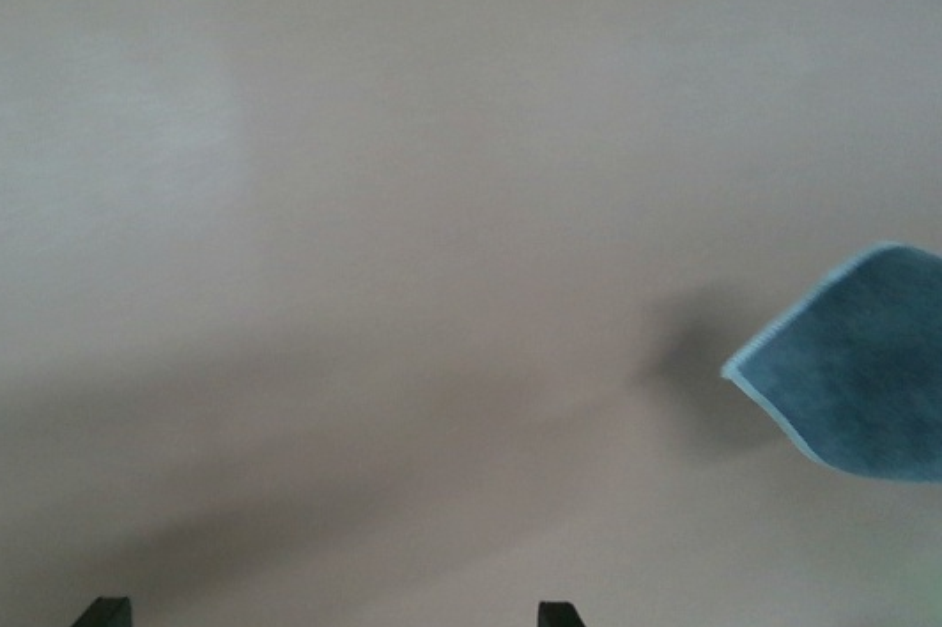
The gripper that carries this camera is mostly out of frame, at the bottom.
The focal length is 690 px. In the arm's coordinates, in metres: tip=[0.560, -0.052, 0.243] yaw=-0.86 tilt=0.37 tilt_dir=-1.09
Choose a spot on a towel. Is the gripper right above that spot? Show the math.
Towel: at (845, 371)
Going straight down, the gripper lands at: (210, 399)
Offset right in the picture ≈ 0.372 m
Offset up in the picture ≈ 0.002 m
Picture right, in the arm's axes = (cos(yaw), sin(yaw)) = (cos(-0.86), sin(-0.86)) = (0.652, -0.758)
Picture up, in the arm's axes = (-sin(yaw), cos(yaw)) = (0.758, 0.652)
Move = offset right * picture right + offset up * picture up = 0.372 * (0.652, -0.758) + 0.002 * (0.758, 0.652) = (0.244, -0.281) m
Goal = tip + move = (0.560, -0.052) + (0.244, -0.281) = (0.804, -0.333) m
Length of the move = sqrt(0.244^2 + (-0.281)^2) = 0.372 m
Lined up (within 0.02 m)? 0.372 >= 0.02, so no
